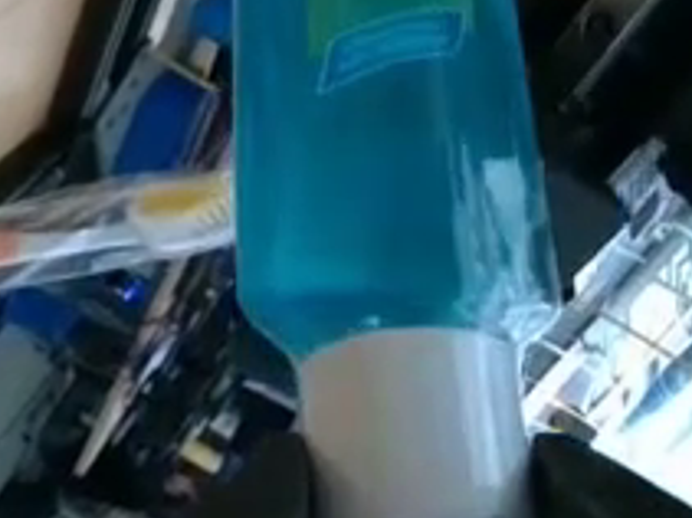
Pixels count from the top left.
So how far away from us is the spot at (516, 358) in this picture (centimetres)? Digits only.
10.6
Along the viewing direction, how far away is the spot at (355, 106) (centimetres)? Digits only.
10.9
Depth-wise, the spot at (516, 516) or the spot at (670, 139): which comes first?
spot at (516, 516)
